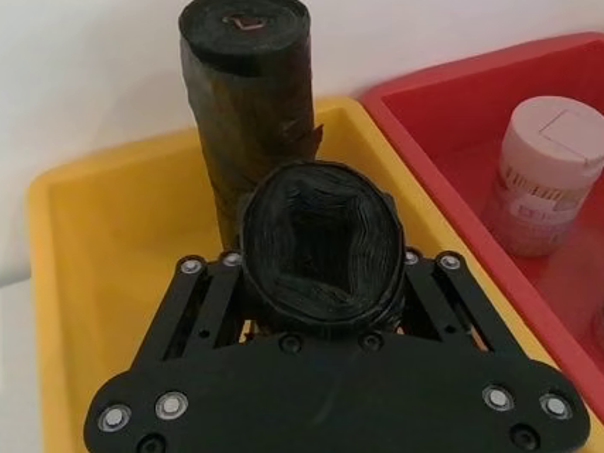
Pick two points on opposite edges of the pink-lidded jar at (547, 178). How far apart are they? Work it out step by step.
Physical span ~ 4.8 cm
Endpoints: (499, 157), (587, 196)
Span in the image = sqrt((587 - 499)**2 + (196 - 157)**2) = 96 px
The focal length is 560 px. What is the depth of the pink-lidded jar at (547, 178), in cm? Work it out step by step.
Depth = focal length * physical span / span in the image = 560 * 4.8 / 96 = 28.0 cm
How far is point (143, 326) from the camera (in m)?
0.294
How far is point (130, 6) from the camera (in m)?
0.251
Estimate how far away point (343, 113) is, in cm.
31.9
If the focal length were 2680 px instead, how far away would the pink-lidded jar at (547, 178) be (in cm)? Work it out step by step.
Depth = focal length * physical span / span in the image = 2680 * 4.8 / 96 = 134.0 cm
